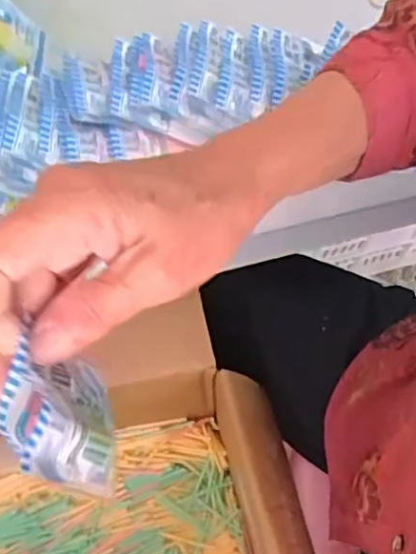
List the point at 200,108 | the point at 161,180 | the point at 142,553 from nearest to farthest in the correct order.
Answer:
1. the point at 161,180
2. the point at 200,108
3. the point at 142,553

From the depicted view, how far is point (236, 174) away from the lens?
240mm

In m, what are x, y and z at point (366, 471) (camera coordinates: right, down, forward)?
(0.120, 0.147, 0.415)

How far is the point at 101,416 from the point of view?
0.27 meters

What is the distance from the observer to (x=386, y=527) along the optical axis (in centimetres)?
36.9

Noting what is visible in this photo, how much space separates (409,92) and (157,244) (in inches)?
6.30

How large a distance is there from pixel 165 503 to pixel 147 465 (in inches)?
1.76

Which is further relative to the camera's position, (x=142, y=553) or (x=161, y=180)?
(x=142, y=553)

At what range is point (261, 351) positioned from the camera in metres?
0.58

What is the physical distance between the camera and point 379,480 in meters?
0.38

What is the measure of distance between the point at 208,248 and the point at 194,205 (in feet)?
0.06

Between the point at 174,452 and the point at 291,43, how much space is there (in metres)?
0.40

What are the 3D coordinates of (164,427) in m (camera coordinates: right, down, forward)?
(-0.047, 0.163, 0.609)

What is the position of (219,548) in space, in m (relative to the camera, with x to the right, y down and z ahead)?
(0.012, 0.286, 0.573)

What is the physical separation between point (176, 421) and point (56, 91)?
13.46 inches

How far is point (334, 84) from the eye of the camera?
11.33 inches

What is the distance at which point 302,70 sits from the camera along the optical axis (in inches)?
17.69

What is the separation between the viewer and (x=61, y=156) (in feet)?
1.34

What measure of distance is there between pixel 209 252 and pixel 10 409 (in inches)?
3.75

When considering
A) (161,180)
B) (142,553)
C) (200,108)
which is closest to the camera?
(161,180)

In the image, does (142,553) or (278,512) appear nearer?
(278,512)

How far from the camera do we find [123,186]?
21.9 centimetres

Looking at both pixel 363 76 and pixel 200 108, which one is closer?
pixel 363 76
